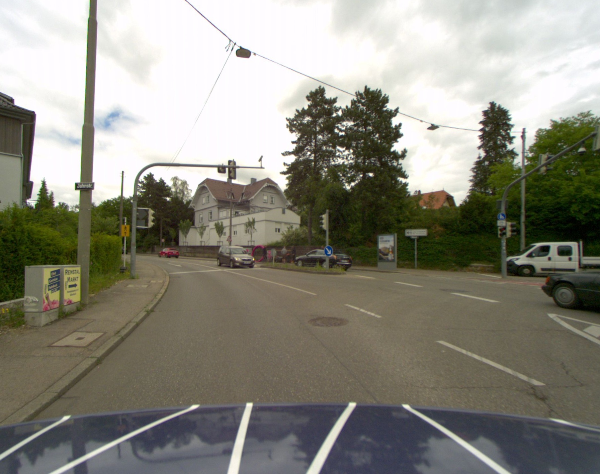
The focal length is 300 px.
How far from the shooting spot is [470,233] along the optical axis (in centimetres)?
2496

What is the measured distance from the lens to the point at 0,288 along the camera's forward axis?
544 centimetres

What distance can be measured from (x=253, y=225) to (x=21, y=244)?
38.1m

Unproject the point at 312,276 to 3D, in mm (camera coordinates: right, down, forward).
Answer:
(501, 2095, 16436)

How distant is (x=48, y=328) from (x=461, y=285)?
48.5ft

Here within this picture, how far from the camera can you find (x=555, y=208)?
75.6 ft

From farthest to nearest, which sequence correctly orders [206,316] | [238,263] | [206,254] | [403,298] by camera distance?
[206,254], [238,263], [403,298], [206,316]

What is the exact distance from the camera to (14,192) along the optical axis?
16499 millimetres

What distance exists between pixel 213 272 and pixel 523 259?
19.2 metres

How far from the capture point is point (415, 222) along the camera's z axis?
88.3 feet

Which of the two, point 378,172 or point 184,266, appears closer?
point 184,266

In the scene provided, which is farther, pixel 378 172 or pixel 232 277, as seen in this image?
pixel 378 172

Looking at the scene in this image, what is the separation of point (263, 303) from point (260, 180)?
53.9 meters

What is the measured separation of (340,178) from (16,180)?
23717 millimetres

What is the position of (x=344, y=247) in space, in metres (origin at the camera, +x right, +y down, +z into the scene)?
(3.69, 0.97, 28.72)

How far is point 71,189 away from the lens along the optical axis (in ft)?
21.5

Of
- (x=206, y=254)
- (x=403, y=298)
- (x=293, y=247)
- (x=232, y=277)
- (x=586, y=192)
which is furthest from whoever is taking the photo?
(x=206, y=254)

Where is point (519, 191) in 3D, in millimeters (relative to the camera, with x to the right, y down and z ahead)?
(15595, -3258, 25534)

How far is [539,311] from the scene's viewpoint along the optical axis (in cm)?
855

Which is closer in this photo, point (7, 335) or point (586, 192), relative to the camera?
point (7, 335)

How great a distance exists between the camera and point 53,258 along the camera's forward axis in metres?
7.61

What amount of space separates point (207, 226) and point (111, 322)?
44143 mm

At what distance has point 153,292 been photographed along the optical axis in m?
10.1
